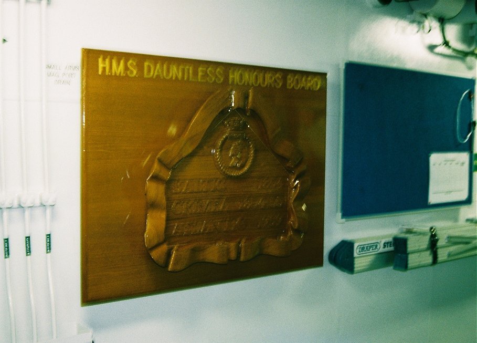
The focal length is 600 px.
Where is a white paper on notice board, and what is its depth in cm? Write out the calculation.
Position in the image: (448, 177)
Edges: (444, 202), (452, 152)
Size in pixels = √((452 − 444)² + (202 − 152)²) = 51 px
True size ≈ 21.6 cm
Depth = focal length × true size ÷ size in pixels = 600 × 21.6 ÷ 51 = 254.1 cm
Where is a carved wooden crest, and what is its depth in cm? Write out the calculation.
Position in the image: (226, 187)
Edges: (174, 270), (272, 106)
Size in pixels = √((272 − 174)² + (270 − 106)²) = 191 px
True size ≈ 62.3 cm
Depth = focal length × true size ÷ size in pixels = 600 × 62.3 ÷ 191 = 195.7 cm
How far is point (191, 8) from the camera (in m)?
1.926
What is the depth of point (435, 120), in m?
2.502
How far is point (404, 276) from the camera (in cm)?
251.7
